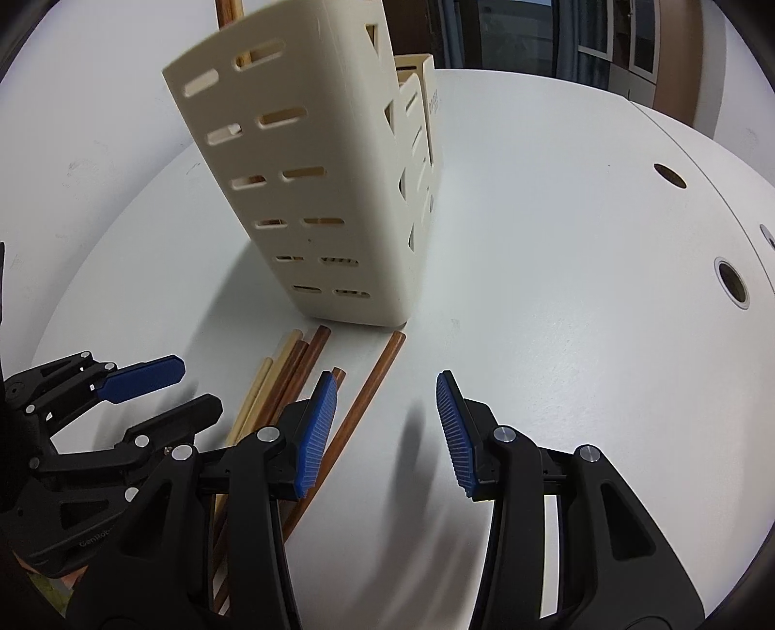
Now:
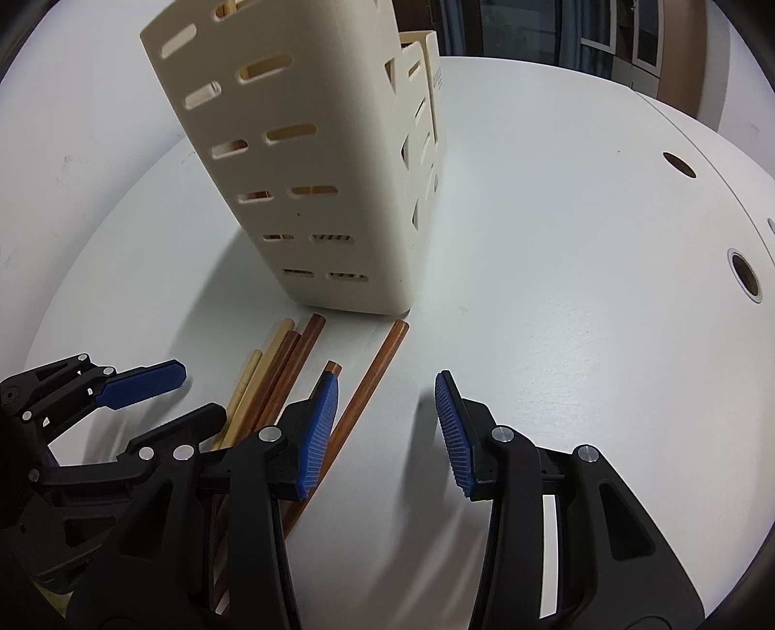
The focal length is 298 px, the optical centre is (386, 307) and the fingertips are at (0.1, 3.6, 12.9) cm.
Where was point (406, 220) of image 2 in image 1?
[403, 244]
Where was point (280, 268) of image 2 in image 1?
[290, 284]
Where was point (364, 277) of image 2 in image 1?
[366, 294]
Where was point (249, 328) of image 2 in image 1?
[259, 338]
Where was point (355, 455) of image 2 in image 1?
[354, 457]
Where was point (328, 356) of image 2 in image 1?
[333, 363]
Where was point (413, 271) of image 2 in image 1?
[410, 288]
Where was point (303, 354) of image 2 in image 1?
[311, 362]
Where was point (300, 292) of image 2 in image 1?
[307, 306]
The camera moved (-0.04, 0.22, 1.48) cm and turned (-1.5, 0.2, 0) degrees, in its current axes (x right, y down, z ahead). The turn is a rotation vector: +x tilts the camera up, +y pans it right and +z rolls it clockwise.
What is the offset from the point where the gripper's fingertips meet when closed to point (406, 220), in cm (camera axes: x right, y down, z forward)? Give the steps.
Match in image 1: (403, 244)
Lens distortion: too large to triangulate
Depth ≈ 11.1 cm
Right of the camera ≈ 0.8 cm
Down from the camera ≈ -3.4 cm
Offset = (right, down, depth) - fingertips = (0.8, -3.4, 11.1) - (0.1, 3.6, 12.9) = (0.7, -7.0, -1.8) cm
Would closing now pinch that exact spot? no
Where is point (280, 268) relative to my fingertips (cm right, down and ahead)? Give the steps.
Match in image 1: (290, 284)
Lens distortion: small
Without the rotation = (290, 284) rotated by (1.5, -0.2, 0) degrees = (289, 276)
Shift in x = 289 - 280 = 9 px, too small to triangulate
Depth ≈ 13.2 cm
Right of the camera ≈ -5.0 cm
Down from the camera ≈ -1.8 cm
Offset = (right, down, depth) - fingertips = (-5.0, -1.8, 13.2) - (0.1, 3.6, 12.9) = (-5.1, -5.4, 0.3) cm
Would closing now pinch that exact spot? no
